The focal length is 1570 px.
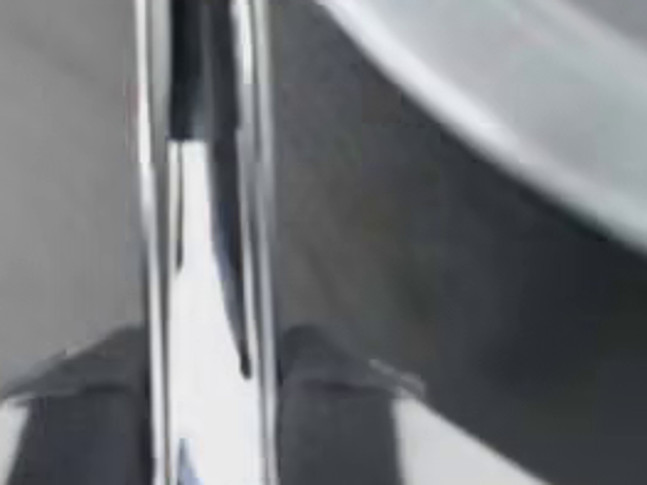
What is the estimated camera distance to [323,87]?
8.34 inches

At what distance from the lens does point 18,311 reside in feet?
0.75

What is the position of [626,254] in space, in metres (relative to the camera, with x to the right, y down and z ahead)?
(0.039, 0.002, 0.208)

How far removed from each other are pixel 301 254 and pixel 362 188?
0.042 ft

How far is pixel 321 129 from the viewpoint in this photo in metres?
0.21

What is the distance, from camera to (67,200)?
0.22 metres

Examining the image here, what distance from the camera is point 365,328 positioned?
0.22m

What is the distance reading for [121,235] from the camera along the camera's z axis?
0.726 feet

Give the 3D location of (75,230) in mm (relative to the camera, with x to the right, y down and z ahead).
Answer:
(-35, -2, 223)

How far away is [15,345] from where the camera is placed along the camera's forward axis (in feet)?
0.75

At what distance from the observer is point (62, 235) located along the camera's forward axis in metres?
0.22

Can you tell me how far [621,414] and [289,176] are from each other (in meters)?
0.06

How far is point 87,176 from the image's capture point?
8.68 inches

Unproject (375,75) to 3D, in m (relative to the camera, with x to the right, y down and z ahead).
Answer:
(0.007, -0.022, 0.210)
